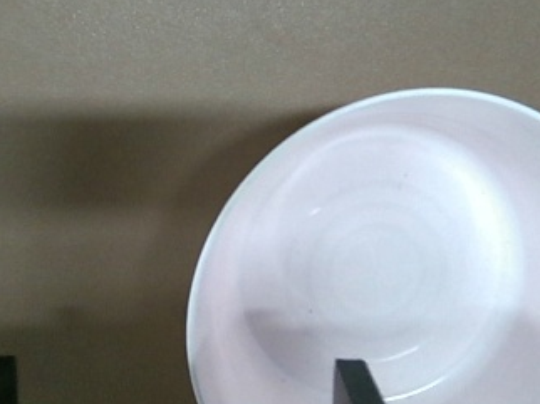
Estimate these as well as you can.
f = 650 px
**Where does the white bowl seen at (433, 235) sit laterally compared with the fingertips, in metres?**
Should be 0.078 metres right.

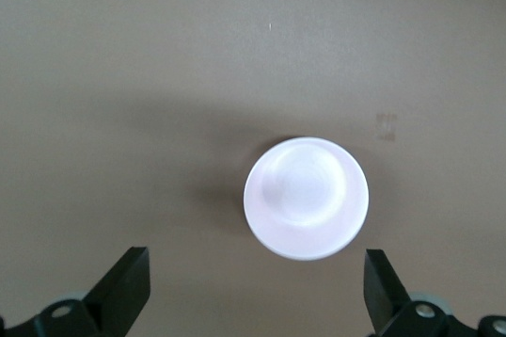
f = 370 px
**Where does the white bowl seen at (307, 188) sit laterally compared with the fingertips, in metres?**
Should be 0.038 metres right.

